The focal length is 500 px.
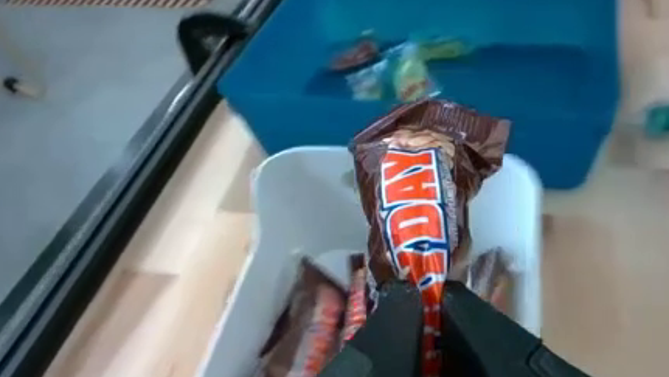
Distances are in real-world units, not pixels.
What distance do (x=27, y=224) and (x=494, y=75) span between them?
5.957 ft

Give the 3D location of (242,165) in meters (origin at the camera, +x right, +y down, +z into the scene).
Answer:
(-0.069, -0.017, 0.395)

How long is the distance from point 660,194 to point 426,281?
0.264 metres

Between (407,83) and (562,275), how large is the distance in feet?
0.642

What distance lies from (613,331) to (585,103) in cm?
18.5

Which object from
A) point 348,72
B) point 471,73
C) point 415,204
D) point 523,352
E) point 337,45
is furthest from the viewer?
point 337,45

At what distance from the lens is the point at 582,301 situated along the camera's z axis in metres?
0.256

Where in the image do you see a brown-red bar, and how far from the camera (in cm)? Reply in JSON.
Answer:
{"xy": [422, 196], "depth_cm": 11.1}

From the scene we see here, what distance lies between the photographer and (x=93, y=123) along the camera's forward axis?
2130 millimetres

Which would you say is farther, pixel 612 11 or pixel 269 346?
pixel 612 11

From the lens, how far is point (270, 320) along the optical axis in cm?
26.4

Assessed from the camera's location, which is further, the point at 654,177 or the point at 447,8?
the point at 447,8

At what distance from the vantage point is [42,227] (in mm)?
1753

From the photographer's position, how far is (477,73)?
408mm

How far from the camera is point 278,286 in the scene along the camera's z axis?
27.3 cm

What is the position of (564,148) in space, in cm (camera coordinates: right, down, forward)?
(13.4, -2.4, 28.4)

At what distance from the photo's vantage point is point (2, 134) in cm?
221.2

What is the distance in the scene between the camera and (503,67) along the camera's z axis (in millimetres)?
408
